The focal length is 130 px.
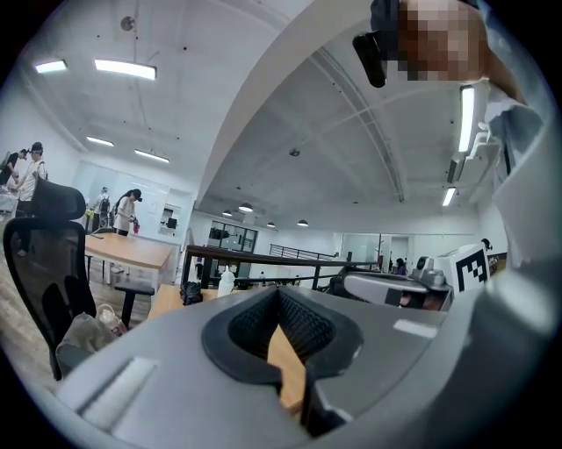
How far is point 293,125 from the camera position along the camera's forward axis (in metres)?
2.422

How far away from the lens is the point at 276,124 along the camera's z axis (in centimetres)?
246.3

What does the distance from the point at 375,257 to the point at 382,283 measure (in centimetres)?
656.7

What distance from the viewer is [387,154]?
2.338 meters

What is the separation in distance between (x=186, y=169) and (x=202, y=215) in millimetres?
2130

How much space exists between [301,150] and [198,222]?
516.7 centimetres

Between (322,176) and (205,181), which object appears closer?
(205,181)

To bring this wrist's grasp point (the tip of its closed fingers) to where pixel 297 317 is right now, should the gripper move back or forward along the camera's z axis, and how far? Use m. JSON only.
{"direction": "back", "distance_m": 0.035}

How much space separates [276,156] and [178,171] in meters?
3.994

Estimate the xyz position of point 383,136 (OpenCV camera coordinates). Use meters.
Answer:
(2.087, -1.649, 1.895)

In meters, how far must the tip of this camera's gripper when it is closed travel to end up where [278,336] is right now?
0.581

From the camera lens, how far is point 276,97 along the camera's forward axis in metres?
1.844

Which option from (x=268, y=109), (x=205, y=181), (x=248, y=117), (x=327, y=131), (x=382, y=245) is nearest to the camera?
(x=248, y=117)

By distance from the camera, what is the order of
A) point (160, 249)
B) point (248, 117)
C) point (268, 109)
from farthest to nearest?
point (268, 109), point (160, 249), point (248, 117)

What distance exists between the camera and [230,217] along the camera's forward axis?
602.2 centimetres

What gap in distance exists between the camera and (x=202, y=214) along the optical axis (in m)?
5.642

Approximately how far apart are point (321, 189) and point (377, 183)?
1963 mm

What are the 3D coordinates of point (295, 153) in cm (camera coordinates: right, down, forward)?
(37.7, -133.5, 242.0)

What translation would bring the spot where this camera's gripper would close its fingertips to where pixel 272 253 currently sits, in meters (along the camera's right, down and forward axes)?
(-0.180, 1.442, 5.825)

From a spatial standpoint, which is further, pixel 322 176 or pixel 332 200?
pixel 332 200

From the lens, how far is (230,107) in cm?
89.2

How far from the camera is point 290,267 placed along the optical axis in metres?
6.323

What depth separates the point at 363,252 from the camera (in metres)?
5.180

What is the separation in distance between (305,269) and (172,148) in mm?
7465

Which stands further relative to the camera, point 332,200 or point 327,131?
point 332,200

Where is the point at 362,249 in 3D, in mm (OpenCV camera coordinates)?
(3862, 1310, 5259)

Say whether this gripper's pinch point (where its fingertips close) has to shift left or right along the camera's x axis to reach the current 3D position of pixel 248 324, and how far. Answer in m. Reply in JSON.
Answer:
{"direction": "left", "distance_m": 0.024}
